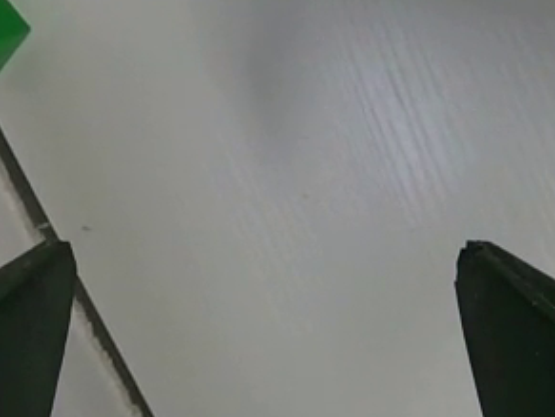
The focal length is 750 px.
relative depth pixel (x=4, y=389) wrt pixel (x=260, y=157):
-156 mm
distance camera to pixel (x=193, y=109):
272 mm
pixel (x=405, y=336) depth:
276 mm
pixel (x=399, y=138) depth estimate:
243 mm
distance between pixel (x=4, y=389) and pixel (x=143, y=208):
192 mm
